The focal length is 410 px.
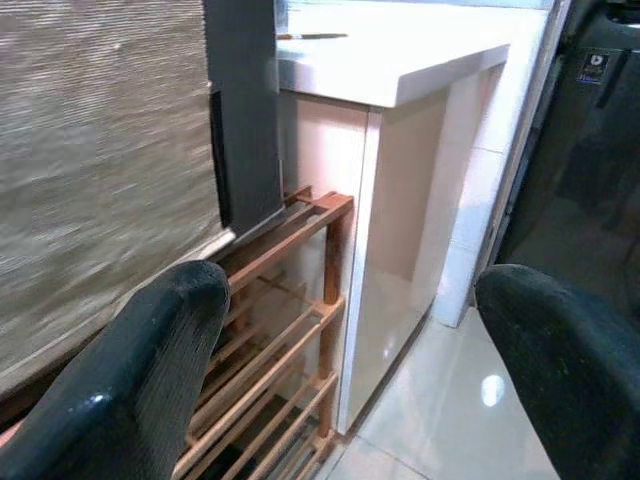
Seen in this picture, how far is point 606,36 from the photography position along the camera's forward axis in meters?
0.88

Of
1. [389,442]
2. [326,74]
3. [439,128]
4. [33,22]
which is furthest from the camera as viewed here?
[389,442]

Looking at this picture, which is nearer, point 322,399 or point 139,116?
point 139,116

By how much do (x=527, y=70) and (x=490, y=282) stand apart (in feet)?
3.06

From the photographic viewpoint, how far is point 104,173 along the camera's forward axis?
26.3cm

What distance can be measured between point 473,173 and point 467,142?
0.335ft

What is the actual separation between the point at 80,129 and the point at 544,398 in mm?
269

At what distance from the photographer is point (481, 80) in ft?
2.75

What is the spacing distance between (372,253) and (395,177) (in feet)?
0.39

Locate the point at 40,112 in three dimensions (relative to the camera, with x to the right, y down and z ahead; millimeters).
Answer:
(-156, -70, 224)

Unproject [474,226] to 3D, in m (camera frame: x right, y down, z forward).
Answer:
(0.383, -0.033, 1.032)

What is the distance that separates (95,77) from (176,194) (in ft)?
0.32

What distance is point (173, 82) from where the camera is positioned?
292 millimetres

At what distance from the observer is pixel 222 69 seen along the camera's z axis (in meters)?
0.33

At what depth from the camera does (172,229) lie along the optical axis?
323 millimetres

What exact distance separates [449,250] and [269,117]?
81.7 cm

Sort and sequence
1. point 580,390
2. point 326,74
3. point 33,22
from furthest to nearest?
point 326,74 > point 33,22 > point 580,390

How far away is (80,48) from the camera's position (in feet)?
0.77

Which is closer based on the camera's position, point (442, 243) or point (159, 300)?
point (159, 300)

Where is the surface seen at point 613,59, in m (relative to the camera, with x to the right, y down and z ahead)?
(0.636, -0.395, 0.891)

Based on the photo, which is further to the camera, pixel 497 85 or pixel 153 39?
pixel 497 85

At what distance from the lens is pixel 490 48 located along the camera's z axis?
0.77 m

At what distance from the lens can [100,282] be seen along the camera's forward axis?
11.00 inches
